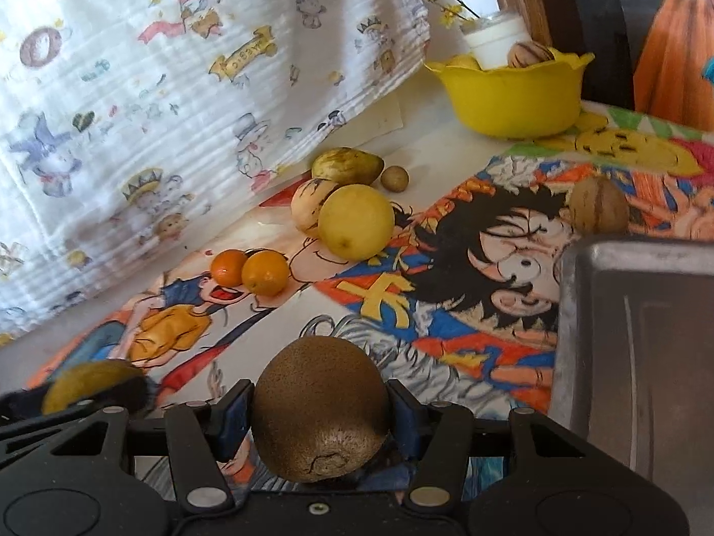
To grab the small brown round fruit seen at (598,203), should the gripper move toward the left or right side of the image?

right

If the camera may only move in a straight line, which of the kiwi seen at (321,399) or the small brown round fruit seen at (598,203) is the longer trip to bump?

the small brown round fruit

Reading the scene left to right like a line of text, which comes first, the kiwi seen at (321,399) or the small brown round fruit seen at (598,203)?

the kiwi

